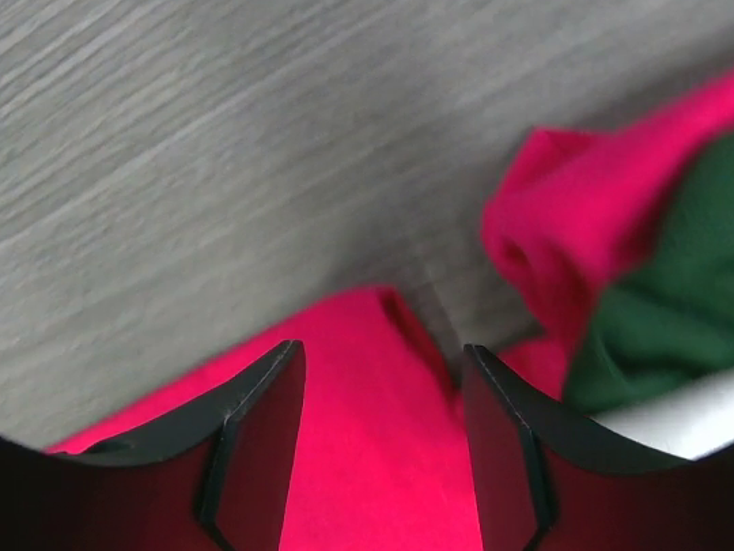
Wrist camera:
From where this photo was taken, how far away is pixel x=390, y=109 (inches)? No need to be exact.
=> It's 6 inches away.
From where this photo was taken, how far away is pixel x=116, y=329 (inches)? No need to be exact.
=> It's 7 inches away.
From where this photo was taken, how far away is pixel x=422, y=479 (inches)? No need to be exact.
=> It's 7 inches away.
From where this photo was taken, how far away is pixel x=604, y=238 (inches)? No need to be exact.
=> It's 4 inches away.
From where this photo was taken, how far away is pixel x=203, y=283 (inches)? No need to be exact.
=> It's 7 inches away.
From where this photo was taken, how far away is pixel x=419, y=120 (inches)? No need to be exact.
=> It's 6 inches away.
